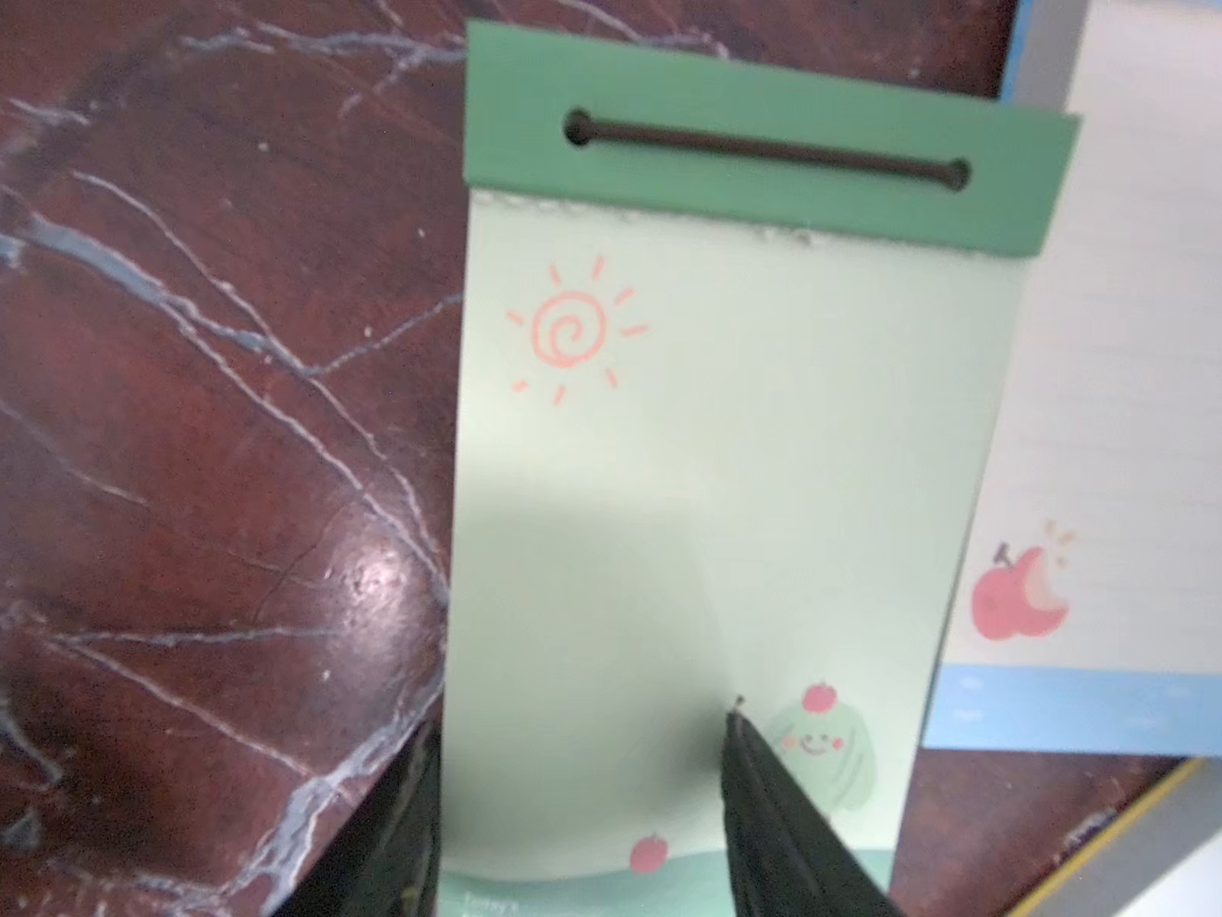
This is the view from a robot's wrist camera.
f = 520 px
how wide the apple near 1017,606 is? approx. 1.6 centimeters
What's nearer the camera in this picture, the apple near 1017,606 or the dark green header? the dark green header
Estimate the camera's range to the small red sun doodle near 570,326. approx. 8.0 centimeters
